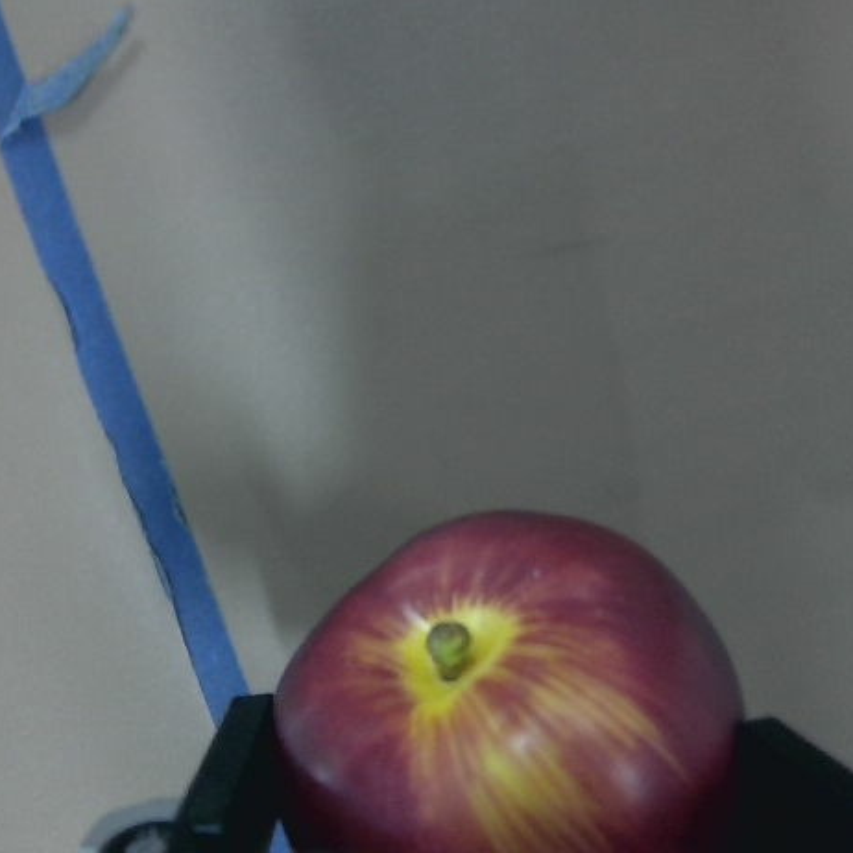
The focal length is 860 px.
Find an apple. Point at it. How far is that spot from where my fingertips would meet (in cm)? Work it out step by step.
Where the fingertips would meet: pixel (503, 720), depth: about 16.0 cm
Apple: pixel (519, 687), depth: about 11.9 cm
Forward = object depth - fingertip depth = 11.9 - 16.0 = -4.1 cm
Right of the fingertips: about -0.1 cm
Down from the fingertips: about -1.9 cm
Straight-line distance = sqrt(forward^2 + right^2 + down^2) = sqrt((-4.1)^2 + (-0.1)^2 + (-1.9)^2) = 4.5 cm
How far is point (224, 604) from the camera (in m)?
0.176
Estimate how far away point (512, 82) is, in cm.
15.8
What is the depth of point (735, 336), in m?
0.165
